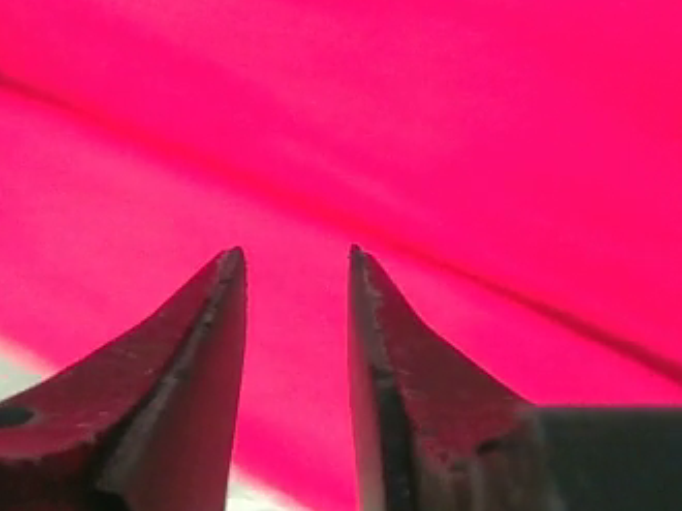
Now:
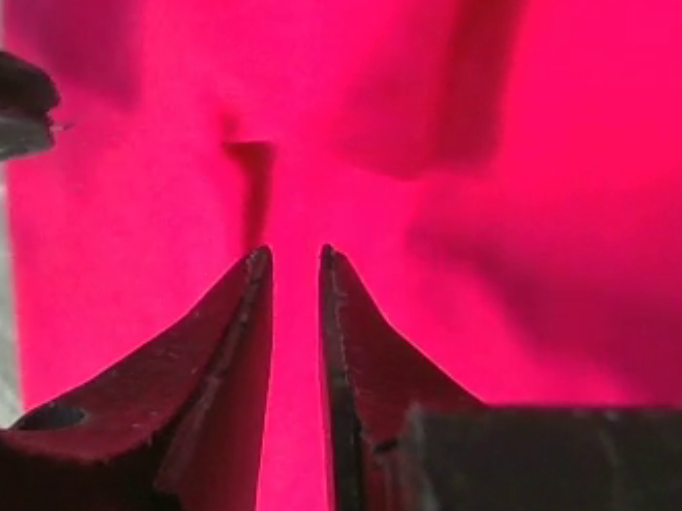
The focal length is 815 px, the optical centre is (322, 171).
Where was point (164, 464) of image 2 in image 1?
on the gripper
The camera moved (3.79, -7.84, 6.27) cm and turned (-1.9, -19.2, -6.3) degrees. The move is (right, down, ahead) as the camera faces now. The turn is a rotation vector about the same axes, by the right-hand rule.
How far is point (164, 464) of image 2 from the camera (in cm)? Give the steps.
Match in image 1: it moves with the camera, so can't triangulate
Depth ≈ 6.3 cm
